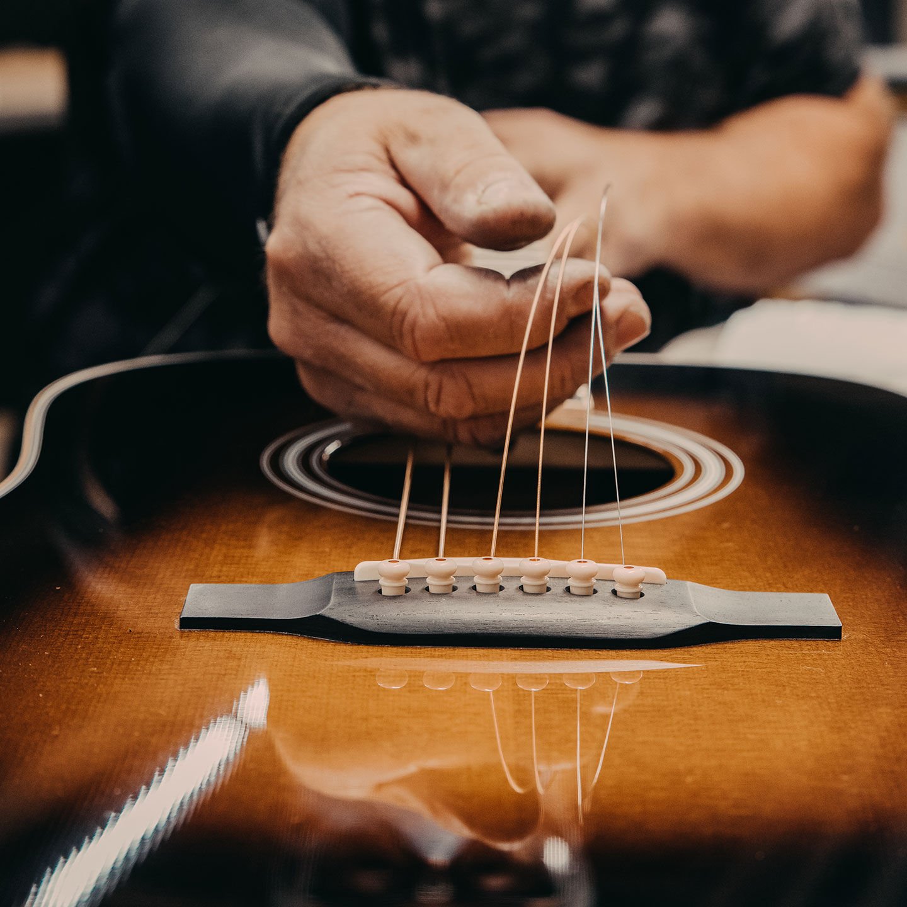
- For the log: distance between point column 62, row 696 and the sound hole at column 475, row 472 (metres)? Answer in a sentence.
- The distance from point column 62, row 696 to the sound hole at column 475, row 472 is 0.154 m.
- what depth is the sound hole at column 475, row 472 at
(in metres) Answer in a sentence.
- In this image, the depth of the sound hole at column 475, row 472 is roughly 0.408 m.
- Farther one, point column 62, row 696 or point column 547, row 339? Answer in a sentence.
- Given point column 62, row 696 and point column 547, row 339, the farther one from the lens is point column 547, row 339.
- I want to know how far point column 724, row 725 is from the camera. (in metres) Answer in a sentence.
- Point column 724, row 725 sits 0.278 m from the camera.
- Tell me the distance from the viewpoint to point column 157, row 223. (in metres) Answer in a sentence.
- The image puts point column 157, row 223 at a depth of 0.576 m.
